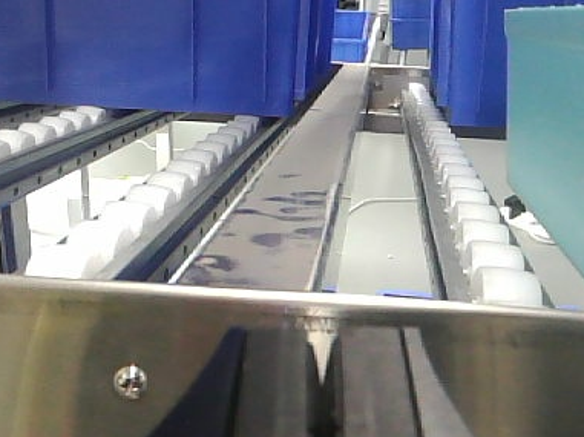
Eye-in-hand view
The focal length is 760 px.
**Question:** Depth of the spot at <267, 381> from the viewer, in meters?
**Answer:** 0.096 m

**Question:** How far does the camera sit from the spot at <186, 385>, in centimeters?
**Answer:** 21.2 cm

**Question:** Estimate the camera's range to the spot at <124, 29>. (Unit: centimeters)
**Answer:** 67.0 cm

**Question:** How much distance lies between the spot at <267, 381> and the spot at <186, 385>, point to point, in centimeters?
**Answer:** 12.2 cm

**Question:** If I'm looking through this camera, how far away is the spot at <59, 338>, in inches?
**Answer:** 8.3 in

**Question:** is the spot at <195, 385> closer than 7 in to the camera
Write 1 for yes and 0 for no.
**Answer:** 1

